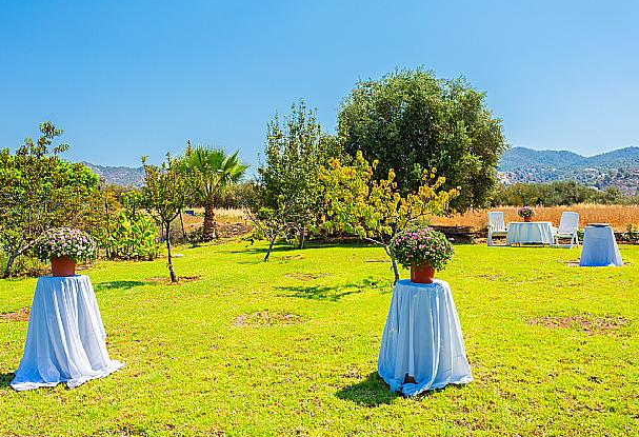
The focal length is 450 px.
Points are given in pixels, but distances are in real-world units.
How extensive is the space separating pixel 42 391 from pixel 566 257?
12519 mm

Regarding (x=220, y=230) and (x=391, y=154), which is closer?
(x=391, y=154)

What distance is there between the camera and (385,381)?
4177 millimetres

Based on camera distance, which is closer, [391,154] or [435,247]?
[435,247]

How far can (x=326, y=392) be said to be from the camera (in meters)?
4.00

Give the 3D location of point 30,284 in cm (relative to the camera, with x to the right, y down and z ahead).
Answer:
(-618, 142, 952)

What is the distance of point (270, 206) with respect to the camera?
55.0 ft

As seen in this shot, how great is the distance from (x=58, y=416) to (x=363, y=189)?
21.9 feet

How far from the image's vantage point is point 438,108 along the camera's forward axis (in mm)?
17645

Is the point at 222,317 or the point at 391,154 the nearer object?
the point at 222,317

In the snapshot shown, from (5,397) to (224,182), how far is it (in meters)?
17.0

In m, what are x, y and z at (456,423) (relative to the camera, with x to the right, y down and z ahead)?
(1.05, 1.57, 3.45)

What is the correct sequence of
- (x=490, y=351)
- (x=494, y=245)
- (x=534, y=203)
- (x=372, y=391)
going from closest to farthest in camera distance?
(x=372, y=391), (x=490, y=351), (x=494, y=245), (x=534, y=203)

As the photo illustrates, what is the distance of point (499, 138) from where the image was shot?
63.0 feet

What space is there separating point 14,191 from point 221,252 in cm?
661

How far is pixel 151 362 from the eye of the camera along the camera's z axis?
4.86 meters

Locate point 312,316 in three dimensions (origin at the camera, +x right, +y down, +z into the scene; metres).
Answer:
(-0.11, 1.45, 6.65)

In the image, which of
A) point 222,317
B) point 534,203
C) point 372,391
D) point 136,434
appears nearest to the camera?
point 136,434

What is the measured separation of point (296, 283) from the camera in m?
9.31

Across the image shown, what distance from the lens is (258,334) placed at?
580cm

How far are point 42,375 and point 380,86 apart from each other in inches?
676

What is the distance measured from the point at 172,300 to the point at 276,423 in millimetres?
4890

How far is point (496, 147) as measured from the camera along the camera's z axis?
19378 millimetres
